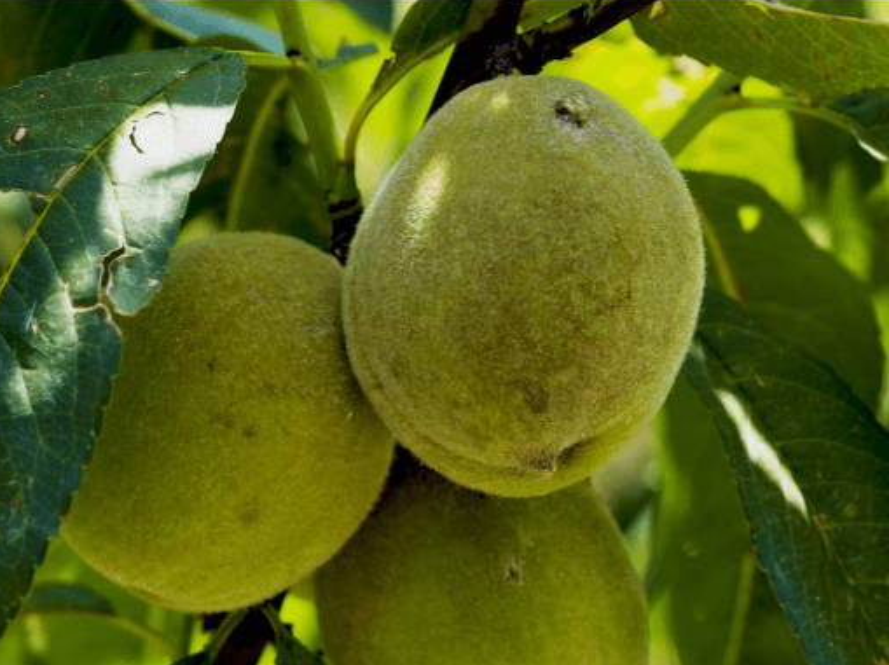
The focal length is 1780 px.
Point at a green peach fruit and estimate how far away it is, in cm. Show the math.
Pixel: (524, 285)
Edge pixels: (479, 487), (570, 79)
Size in pixels = sqrt((570 - 479)**2 + (487 - 79)**2) = 418 px
Actual size ~ 5.1 cm
Distance from the camera = focal length * actual size / size in pixels = 1780 * 5.1 / 418 = 21.7 cm
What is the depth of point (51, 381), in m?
0.21
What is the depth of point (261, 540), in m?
0.24
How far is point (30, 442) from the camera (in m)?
0.21
